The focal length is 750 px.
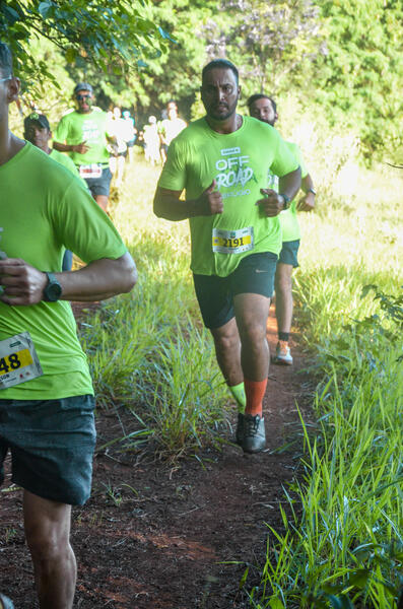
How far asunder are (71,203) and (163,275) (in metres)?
5.32

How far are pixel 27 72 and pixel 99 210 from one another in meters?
2.43

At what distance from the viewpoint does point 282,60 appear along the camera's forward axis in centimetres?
2283

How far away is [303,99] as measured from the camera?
91.9 feet

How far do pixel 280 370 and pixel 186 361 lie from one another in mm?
1173

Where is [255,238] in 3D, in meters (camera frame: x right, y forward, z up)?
(0.30, 4.11, 0.37)

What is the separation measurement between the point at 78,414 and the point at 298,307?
595 centimetres

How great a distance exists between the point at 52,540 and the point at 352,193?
13.7m

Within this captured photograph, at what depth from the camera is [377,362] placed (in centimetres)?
452

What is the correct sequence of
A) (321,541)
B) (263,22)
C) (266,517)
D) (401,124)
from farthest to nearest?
(401,124) > (263,22) > (266,517) > (321,541)

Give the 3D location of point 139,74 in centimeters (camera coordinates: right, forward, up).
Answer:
(-36, 436, 134)

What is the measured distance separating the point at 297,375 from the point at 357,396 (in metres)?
2.04

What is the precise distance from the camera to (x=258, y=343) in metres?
4.04

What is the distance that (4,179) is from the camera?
2018mm

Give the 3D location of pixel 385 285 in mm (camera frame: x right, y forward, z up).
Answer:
(1735, 7059, 177)

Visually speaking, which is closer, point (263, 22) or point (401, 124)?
point (263, 22)

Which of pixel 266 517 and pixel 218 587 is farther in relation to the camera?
pixel 266 517

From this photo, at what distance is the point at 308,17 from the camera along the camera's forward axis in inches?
761

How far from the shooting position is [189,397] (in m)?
4.21

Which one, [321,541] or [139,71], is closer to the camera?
[321,541]

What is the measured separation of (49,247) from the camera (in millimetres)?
2076

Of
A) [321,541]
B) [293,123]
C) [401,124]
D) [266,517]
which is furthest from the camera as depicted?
[401,124]

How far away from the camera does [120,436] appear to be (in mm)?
4258
